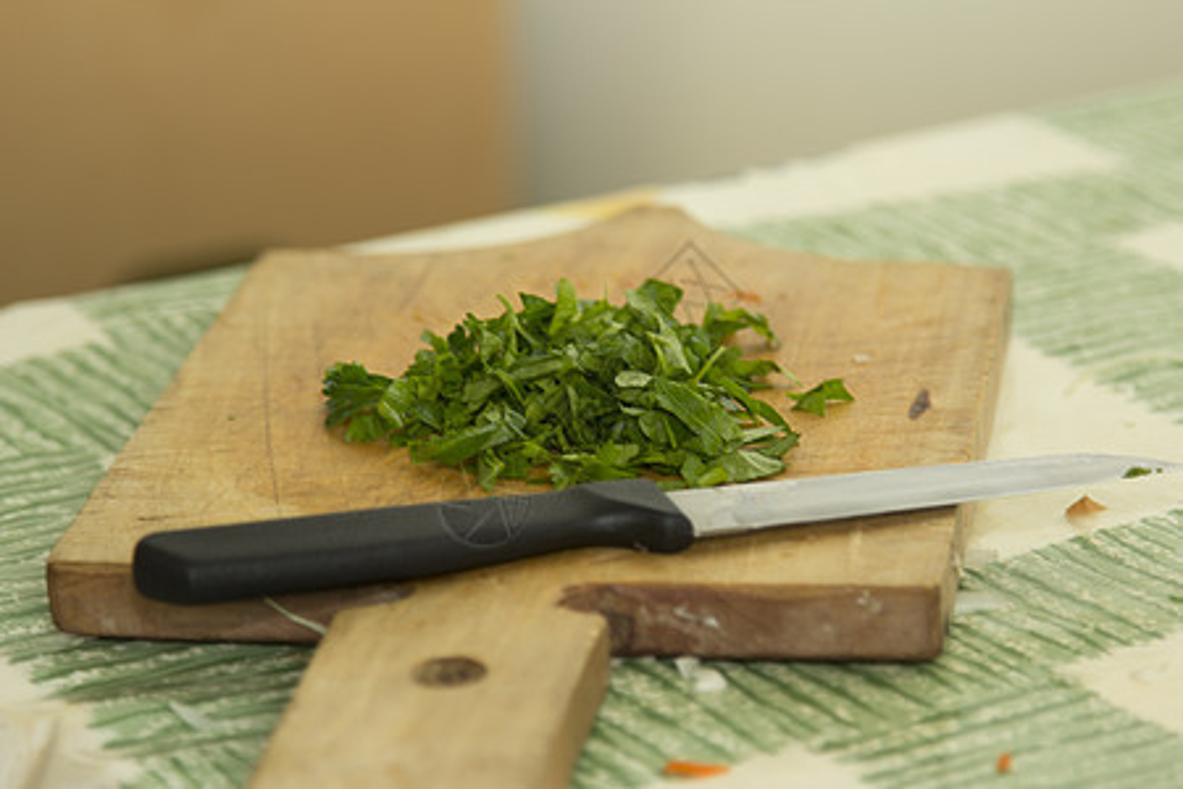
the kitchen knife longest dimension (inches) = 8.6
